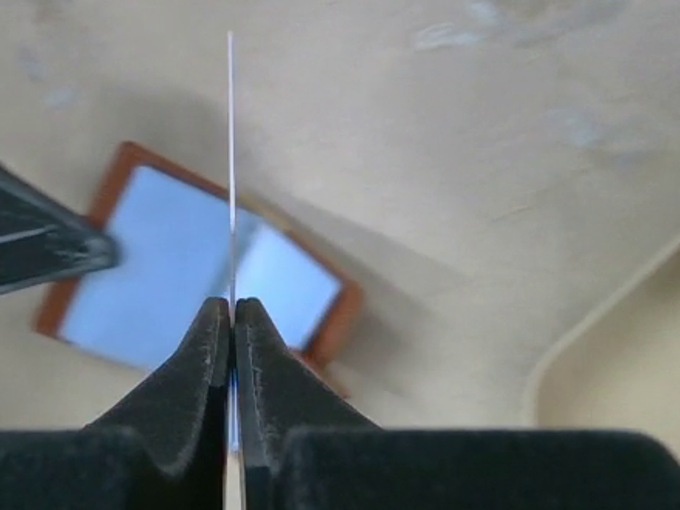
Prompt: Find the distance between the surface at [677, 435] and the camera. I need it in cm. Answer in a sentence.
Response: From where the picture was taken, the surface at [677, 435] is about 29.5cm away.

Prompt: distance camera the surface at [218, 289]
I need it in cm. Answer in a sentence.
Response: Looking through the camera, the surface at [218, 289] is about 33.0cm away.

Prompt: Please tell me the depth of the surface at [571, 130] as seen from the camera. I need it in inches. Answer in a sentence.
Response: From where the picture was taken, the surface at [571, 130] is about 12.5in away.

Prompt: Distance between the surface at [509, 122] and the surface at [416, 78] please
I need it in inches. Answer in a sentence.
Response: Going straight from the surface at [509, 122] to the surface at [416, 78] covers 2.0in.

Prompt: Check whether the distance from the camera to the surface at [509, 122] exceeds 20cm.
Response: Yes.

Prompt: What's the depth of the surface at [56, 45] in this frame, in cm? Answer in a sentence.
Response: The camera sees the surface at [56, 45] at a depth of 41.8cm.

